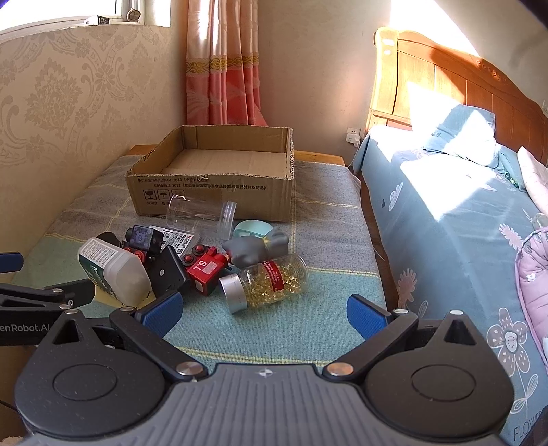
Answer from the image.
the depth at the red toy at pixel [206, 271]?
Depth: 279 millimetres.
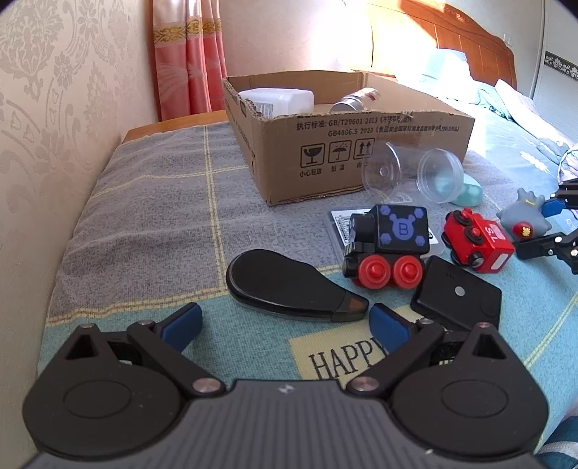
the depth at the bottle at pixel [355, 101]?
Depth: 269 millimetres.
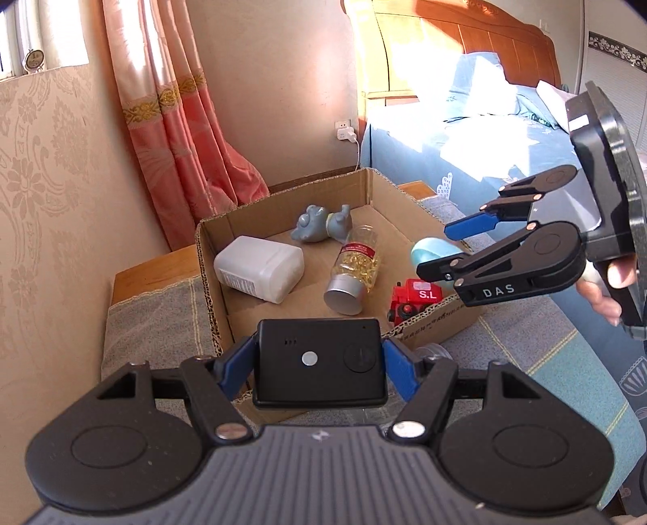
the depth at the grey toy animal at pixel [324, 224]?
Depth: 369 millimetres.
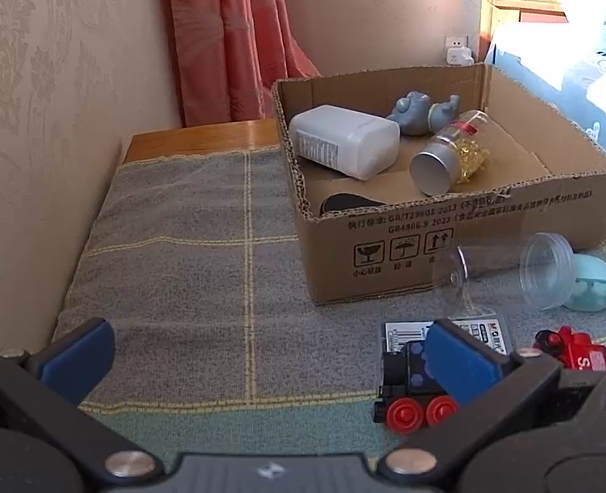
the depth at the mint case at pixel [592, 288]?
Depth: 299 millimetres.
